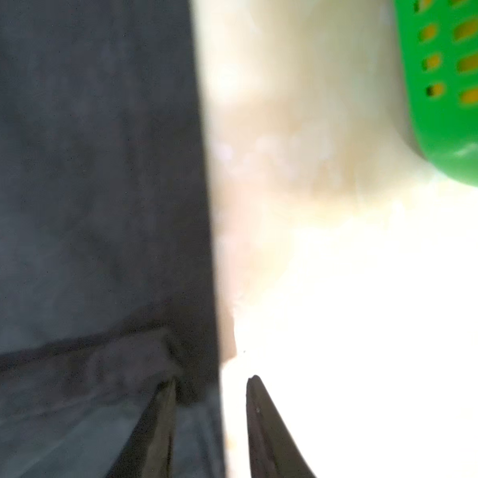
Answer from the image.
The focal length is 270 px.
Q: What's the fingertip-to-target distance if the target is the black garment at column 18, row 211?
A: Close to 8.2 cm.
